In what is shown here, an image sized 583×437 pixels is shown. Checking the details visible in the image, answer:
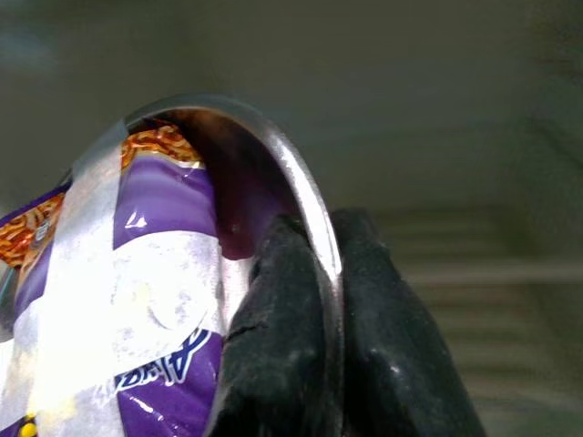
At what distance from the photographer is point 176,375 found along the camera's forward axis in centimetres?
8.9

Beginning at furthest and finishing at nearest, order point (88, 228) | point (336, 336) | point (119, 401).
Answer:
point (88, 228), point (119, 401), point (336, 336)

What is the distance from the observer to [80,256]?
11.2cm

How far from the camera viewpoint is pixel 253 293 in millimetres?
69

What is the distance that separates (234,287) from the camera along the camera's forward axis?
128 millimetres

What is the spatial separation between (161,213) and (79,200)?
0.04 meters

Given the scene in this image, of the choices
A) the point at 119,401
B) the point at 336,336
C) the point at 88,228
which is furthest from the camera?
the point at 88,228

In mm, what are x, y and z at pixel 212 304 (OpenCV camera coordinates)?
(-21, 24, 100)

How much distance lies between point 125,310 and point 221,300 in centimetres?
2.5

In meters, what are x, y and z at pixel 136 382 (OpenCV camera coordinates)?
(-0.038, 0.041, 0.089)

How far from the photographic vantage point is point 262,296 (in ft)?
0.21

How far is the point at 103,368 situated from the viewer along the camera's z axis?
0.09 m

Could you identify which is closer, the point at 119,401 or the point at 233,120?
the point at 119,401

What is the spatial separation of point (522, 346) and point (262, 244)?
14.10 inches

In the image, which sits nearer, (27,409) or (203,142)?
(27,409)

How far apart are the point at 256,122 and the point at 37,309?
8.7 centimetres

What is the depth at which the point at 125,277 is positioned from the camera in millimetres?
103

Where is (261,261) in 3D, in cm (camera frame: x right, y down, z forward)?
(-0.7, 1.0, 8.0)

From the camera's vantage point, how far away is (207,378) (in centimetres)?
8.9

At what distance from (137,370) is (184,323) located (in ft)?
0.05

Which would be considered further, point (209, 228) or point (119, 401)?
point (209, 228)

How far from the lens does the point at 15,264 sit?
14.3 cm
